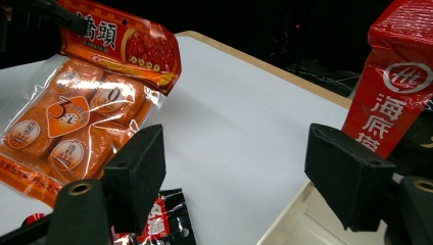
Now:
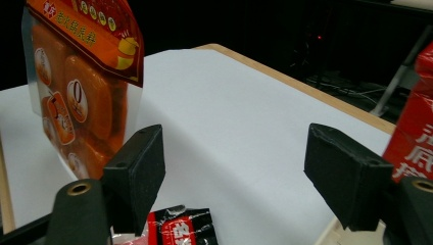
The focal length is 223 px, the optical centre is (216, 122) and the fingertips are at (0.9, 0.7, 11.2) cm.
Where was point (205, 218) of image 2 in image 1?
[178, 198]
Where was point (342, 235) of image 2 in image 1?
[309, 205]
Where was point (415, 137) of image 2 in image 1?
[370, 107]
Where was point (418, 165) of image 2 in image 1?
[373, 134]
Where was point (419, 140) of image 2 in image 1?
[373, 109]
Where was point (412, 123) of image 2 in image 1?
[366, 93]
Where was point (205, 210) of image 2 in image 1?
[178, 190]
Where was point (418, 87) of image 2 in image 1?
[371, 58]
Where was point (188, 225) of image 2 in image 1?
[160, 205]
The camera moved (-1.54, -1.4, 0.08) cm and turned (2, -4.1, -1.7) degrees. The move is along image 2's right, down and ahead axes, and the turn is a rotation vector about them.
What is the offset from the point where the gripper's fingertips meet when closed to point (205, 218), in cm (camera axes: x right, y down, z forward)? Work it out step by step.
Match in image 1: (178, 198)
Lens distortion: small, but the shift is too small to rely on once the turn is undone
Estimated depth ≈ 23.9 cm
Right of the camera = (x - centre x) × depth / focal length = (205 - 216) × 23.9 / 223 = -1.2 cm
Down from the camera = (y - centre y) × depth / focal length = (218 - 122) × 23.9 / 223 = 10.3 cm
From the fingertips = (right, down, depth) - fingertips = (-1.2, 10.3, 23.9) - (0.9, 0.7, 11.2) = (-2.1, 9.6, 12.7) cm
Between the fingers? no
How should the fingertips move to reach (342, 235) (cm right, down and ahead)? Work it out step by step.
Match in image 1: (309, 205)
Lens distortion: small
With the camera's turn undone = (309, 205) rotated by (-2, 4.1, 1.7) degrees = (327, 220)
Disparity in x = 327 - 342 = -15 px
Pixels from centre = 327 - 216 = 111 px
Depth = (focal length × move right - pixels from centre × move ahead) / disparity = (223 × (-1.54) - 111 × 0.08) / (-15) = (-343.42 - 8.88) / (-15) = -352.3 / (-15) = 23.5 cm
Right of the camera ≈ 13.5 cm
Down from the camera ≈ 12.1 cm
From the fingertips = (right, down, depth) - fingertips = (13.5, 12.1, 23.5) - (0.9, 0.7, 11.2) = (12.6, 11.4, 12.3) cm
Between the fingers? no
